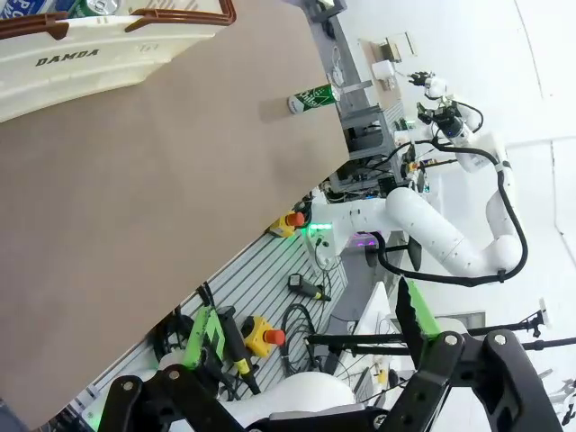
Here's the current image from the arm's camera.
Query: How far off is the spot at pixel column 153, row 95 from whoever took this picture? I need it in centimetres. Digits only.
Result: 46.5
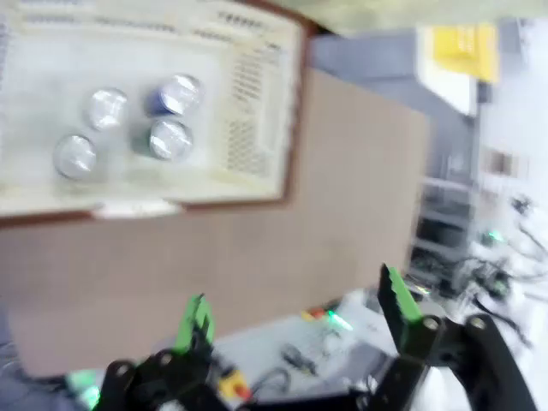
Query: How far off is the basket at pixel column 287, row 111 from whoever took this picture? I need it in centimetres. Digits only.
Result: 37.6
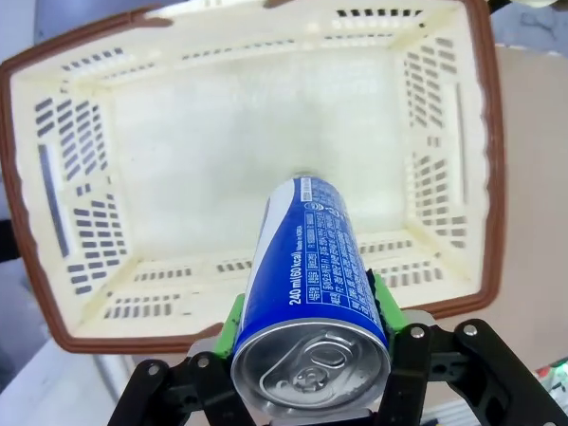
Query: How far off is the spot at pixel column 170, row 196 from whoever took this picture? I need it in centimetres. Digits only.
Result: 41.9
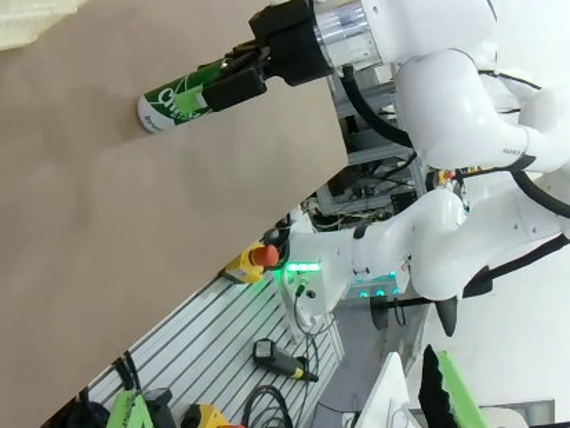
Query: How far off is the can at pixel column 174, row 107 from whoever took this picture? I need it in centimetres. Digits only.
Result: 55.6
